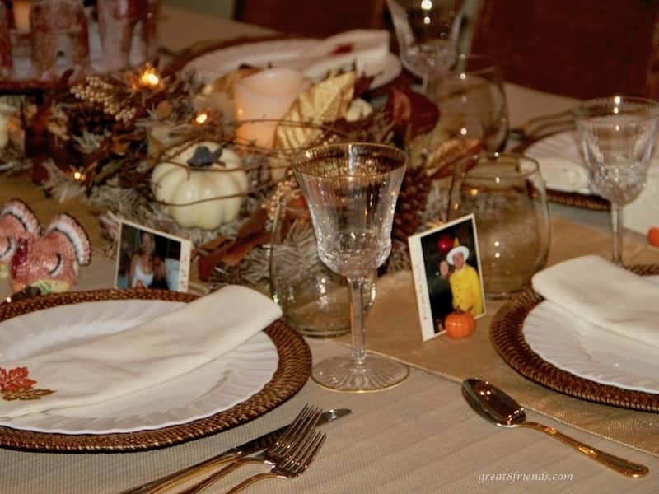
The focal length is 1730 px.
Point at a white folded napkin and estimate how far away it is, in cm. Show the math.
Position in the image: (338, 59)
Edges: (278, 66), (388, 44)
Apparent size = √((388 - 278)² + (66 - 44)²) = 112 px
Actual size ≈ 12.7 cm
Distance from the camera = focal length · actual size / apparent size = 1730 · 12.7 / 112 = 196.2 cm
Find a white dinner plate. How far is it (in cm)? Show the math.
Position in the image: (271, 58)
Edges: (185, 65), (399, 62)
Apparent size = √((399 - 185)² + (65 - 62)²) = 214 px
Actual size ≈ 25.2 cm
Distance from the camera = focal length · actual size / apparent size = 1730 · 25.2 / 214 = 203.7 cm
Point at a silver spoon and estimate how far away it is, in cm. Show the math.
Position in the image: (516, 417)
Edges: (462, 388), (642, 475)
Apparent size = √((642 - 462)² + (475 - 388)²) = 200 px
Actual size ≈ 14.6 cm
Distance from the camera = focal length · actual size / apparent size = 1730 · 14.6 / 200 = 126.3 cm
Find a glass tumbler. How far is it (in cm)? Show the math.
Position in the image: (307, 275)
Edges: (279, 198), (332, 336)
Apparent size = √((332 - 279)² + (336 - 198)²) = 148 px
Actual size ≈ 12.1 cm
Distance from the camera = focal length · actual size / apparent size = 1730 · 12.1 / 148 = 141.4 cm
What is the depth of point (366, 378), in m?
1.329
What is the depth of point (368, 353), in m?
1.378
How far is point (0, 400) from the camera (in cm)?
123.9
